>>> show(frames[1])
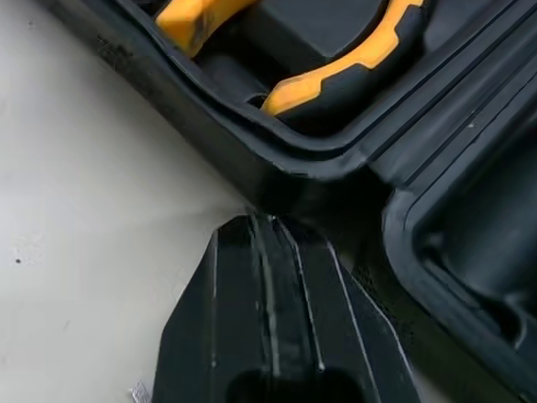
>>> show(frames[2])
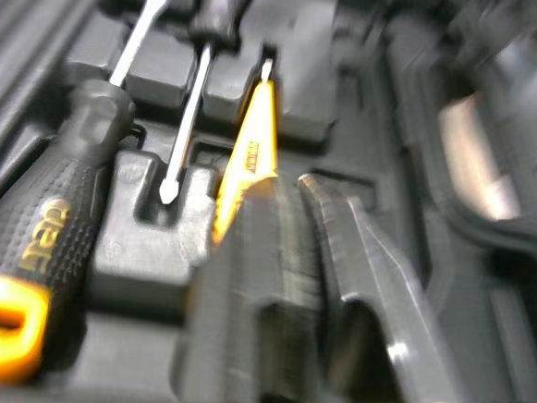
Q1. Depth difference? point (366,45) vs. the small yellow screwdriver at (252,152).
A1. About 0.056 metres

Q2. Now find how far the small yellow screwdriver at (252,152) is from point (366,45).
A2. About 0.092 metres

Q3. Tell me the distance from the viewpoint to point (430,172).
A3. About 0.121 metres

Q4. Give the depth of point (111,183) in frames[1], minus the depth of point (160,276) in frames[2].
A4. 0.028 metres

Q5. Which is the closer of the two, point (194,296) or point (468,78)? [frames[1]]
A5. Point (194,296)

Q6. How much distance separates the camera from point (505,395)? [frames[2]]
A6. About 0.094 metres

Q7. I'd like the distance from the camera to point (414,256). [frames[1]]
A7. About 0.081 metres

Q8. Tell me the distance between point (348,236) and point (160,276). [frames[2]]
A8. About 0.044 metres

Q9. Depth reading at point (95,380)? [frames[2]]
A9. About 0.082 metres

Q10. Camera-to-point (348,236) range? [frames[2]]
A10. About 0.064 metres

